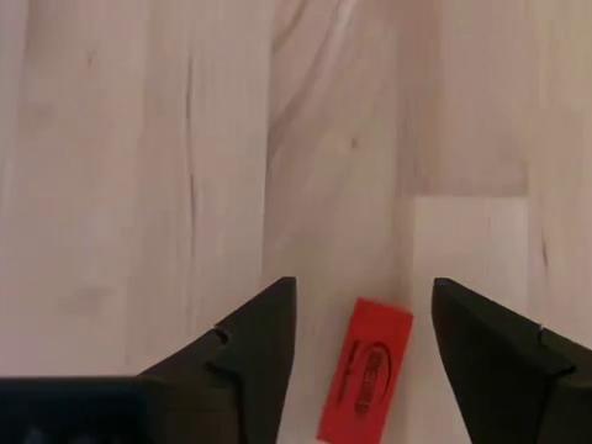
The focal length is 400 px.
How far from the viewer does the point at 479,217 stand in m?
0.131

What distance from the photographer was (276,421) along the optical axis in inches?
3.35

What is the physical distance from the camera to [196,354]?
6.6 cm

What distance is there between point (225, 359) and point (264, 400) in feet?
0.055

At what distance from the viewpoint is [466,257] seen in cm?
13.0

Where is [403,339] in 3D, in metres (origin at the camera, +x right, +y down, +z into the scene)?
(0.035, 0.038, 0.125)

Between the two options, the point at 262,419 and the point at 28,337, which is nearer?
the point at 262,419

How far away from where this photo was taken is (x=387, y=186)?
0.445 ft

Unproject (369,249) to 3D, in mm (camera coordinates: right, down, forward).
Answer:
(25, 9, 134)

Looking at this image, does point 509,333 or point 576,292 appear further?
point 576,292

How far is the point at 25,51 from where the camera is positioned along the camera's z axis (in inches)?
6.06

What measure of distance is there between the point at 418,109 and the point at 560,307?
8.3 centimetres

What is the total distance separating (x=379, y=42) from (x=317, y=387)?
0.122 metres

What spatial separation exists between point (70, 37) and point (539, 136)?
0.567 ft

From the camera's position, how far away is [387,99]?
0.140 m

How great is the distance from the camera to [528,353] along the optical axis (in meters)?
0.061

